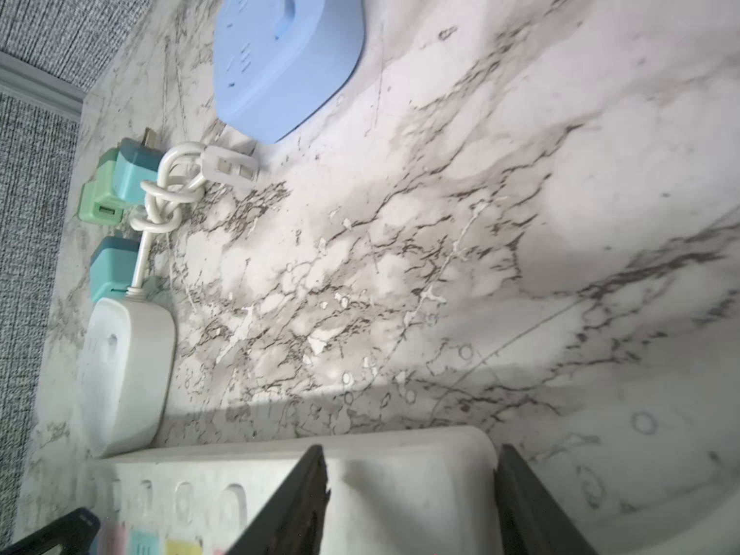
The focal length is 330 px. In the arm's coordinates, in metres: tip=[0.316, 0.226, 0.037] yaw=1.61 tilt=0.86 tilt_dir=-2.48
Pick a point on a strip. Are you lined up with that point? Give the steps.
Strip: pixel (403, 469)
Spot straight below the gripper: (416, 468)
Error right in the image ≈ 0.001 m
Error up in the image ≈ 0.002 m
Image right, in the arm's axes = (cos(yaw), sin(yaw)) = (cos(1.61), sin(1.61)) = (-0.039, 0.999)
Image up, in the arm's axes = (-sin(yaw), cos(yaw)) = (-0.999, -0.039)
Move = error right * image right + error up * image up = 0.001 * (-0.039, 0.999) + 0.002 * (-0.999, -0.039) = (-0.002, 0.001) m
Goal = tip + move = (0.316, 0.226) + (-0.002, 0.001) = (0.314, 0.227) m
Length of the move = sqrt((-0.002)^2 + 0.001^2) = 0.002 m
Lined up (within 0.02 m)? 0.002 < 0.02, so yes
